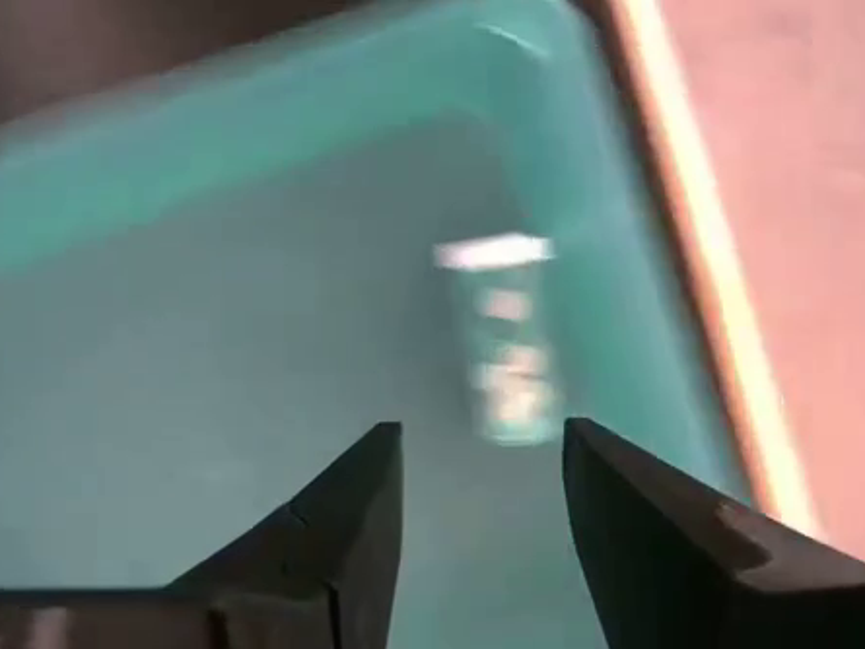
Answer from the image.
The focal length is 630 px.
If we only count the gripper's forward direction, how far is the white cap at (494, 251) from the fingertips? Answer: 0.104m in the pointing direction.
